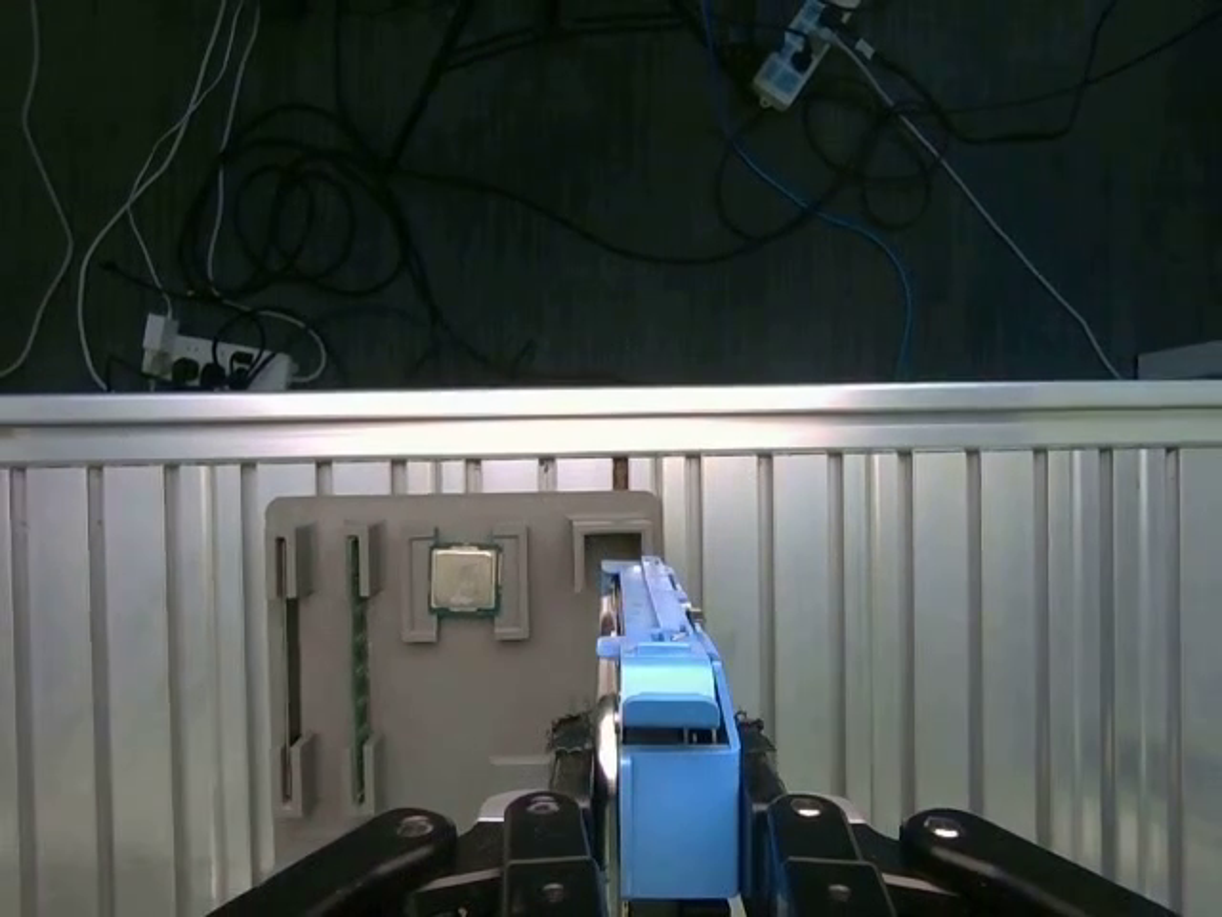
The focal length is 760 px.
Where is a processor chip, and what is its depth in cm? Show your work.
Location: (464, 577)
Edges: (430, 579), (499, 579)
Span in the image = 499 - 430 = 69 px
True span ~ 3.5 cm
Distance from the camera = focal length * true span / span in the image = 760 * 3.5 / 69 = 38.6 cm
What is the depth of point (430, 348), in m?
1.209
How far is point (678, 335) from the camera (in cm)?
123.3
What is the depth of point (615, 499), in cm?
40.4
